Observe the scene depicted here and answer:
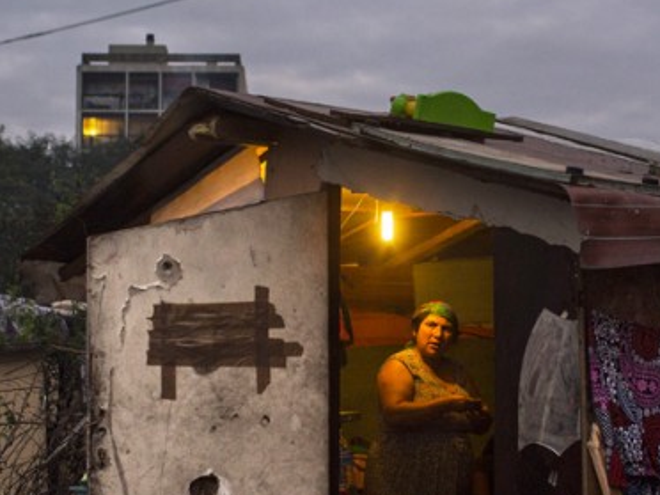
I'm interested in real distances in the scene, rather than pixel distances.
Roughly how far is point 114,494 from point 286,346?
46.3 inches

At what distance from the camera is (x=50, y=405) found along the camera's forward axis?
13.8 m

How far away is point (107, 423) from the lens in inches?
267

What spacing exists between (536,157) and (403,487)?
7.75ft

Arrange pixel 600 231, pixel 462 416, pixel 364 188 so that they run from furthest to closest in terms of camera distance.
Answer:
1. pixel 462 416
2. pixel 364 188
3. pixel 600 231

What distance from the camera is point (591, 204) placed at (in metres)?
5.18

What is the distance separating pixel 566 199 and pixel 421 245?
4.14m

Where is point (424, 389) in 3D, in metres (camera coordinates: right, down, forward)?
(0.59, 0.88, 7.83)

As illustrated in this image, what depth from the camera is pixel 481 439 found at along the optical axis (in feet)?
30.7

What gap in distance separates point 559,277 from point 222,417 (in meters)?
1.99

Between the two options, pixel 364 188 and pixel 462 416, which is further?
pixel 462 416

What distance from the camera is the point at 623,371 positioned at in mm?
5755

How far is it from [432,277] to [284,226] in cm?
325

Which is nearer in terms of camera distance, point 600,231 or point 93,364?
point 600,231

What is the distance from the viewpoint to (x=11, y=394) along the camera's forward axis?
14.2 metres

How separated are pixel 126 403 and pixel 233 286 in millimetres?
830

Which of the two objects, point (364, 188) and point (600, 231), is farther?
point (364, 188)

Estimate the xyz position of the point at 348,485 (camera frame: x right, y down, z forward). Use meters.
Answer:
(0.12, 1.51, 8.05)

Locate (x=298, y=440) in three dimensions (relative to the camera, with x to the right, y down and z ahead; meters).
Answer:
(-0.16, 1.03, 6.77)

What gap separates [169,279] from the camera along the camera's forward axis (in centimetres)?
678

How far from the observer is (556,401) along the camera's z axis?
582cm

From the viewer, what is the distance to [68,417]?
12179mm

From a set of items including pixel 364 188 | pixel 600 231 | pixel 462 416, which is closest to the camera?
pixel 600 231
